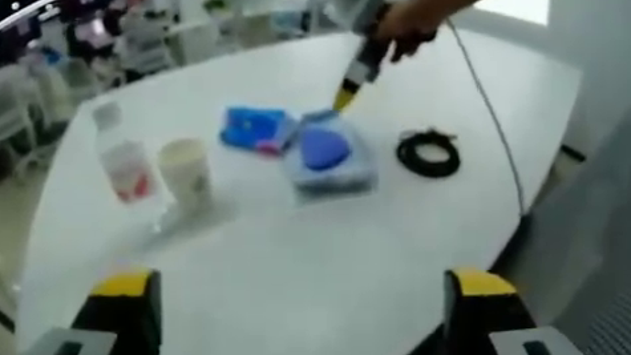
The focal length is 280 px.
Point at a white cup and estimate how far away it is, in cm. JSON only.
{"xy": [182, 160], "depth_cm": 32.0}
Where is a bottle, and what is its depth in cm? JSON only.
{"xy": [122, 157], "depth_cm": 26.4}
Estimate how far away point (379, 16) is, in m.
0.317
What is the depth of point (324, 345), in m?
0.203
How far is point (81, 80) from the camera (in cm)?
181.9
